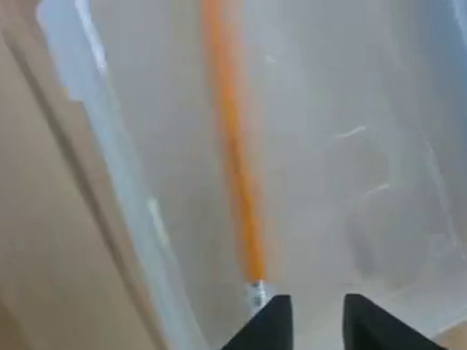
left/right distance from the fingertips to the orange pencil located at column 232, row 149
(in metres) That's 0.029 metres left.
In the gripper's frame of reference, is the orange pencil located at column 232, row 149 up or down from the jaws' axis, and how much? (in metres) Shift 0.032 metres up.
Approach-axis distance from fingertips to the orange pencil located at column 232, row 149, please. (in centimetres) Something like 6.1 centimetres.
